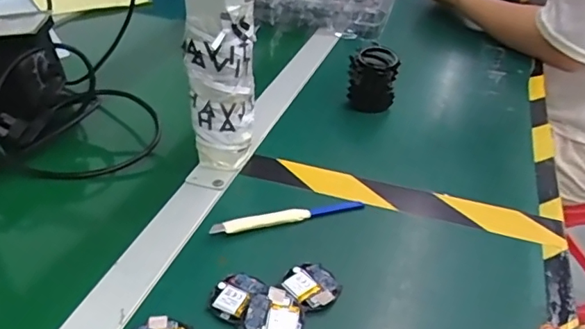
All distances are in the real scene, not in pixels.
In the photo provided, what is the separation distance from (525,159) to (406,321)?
1.276ft

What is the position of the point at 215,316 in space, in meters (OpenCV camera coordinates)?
(-0.055, 0.108, 0.366)

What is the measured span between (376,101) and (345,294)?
1.012ft

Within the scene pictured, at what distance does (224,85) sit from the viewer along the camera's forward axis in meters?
0.462

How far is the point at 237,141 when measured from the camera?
1.624 ft

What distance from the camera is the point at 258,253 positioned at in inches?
16.62

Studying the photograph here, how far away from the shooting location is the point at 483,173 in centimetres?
70.1

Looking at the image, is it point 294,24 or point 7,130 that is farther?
point 294,24

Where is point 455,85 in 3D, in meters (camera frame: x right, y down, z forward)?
(0.222, -0.108, 0.700)

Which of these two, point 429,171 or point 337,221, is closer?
point 337,221

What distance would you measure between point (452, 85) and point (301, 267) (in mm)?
409

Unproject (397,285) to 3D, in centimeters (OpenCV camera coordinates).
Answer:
(8.2, 9.5, 40.5)

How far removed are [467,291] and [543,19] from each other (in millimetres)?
525

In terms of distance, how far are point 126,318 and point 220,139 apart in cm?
18.9

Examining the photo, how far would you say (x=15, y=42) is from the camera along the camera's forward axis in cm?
54.1

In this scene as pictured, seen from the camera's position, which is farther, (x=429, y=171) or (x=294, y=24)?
(x=294, y=24)

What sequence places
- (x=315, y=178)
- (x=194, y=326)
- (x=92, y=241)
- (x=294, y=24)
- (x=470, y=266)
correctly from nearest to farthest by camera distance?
(x=194, y=326) < (x=470, y=266) < (x=315, y=178) < (x=92, y=241) < (x=294, y=24)

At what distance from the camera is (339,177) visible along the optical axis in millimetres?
509

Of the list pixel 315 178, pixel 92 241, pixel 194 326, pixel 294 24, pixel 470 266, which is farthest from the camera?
pixel 294 24

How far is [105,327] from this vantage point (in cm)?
35.5

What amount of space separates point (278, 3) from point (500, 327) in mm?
644

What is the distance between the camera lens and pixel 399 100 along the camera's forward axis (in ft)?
3.089

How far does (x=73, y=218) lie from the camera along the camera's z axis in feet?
2.288
